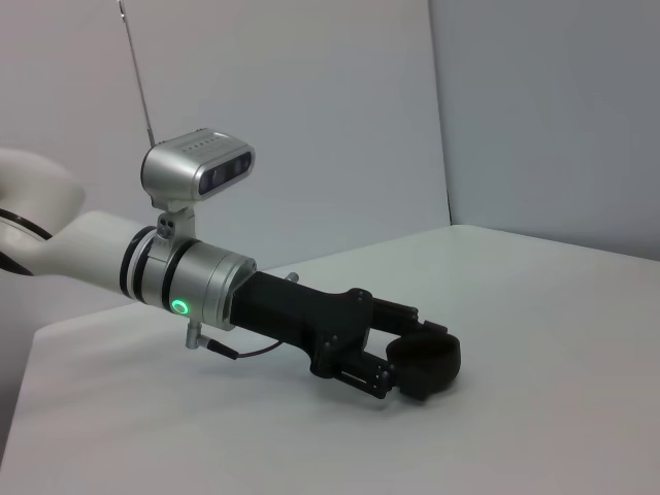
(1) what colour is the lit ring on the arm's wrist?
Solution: bright green
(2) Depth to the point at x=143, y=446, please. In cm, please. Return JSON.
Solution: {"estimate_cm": 41.6}
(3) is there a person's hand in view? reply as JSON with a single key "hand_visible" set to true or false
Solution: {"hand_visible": false}
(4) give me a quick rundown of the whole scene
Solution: A white and silver robot arm reaches in from the left, with a camera-like sensor unit mounted on top of its wrist. Its black gripper is at a small, dark, rounded cup-like object on a white table. The rest of the table looks clear, and plain grey panels stand behind it.
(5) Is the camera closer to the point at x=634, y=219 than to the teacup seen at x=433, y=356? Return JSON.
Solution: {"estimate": false}
